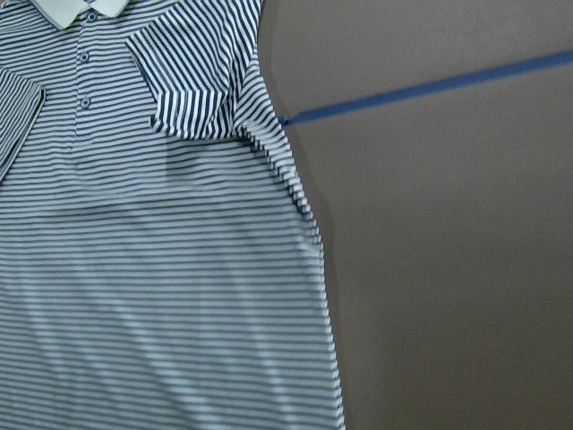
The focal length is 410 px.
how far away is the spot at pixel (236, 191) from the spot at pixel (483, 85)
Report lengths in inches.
About 8.0 inches apart.
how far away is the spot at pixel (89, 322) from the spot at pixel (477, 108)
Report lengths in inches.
About 14.6 inches apart.
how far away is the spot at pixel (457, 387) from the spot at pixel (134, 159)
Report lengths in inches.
About 12.8 inches apart.
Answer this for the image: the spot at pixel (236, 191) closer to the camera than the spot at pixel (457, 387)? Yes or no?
no
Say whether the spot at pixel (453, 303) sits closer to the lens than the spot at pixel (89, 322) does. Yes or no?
yes
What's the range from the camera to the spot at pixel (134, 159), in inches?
It's about 15.2 inches away.
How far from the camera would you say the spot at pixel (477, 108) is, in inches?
Maybe 11.8 inches.
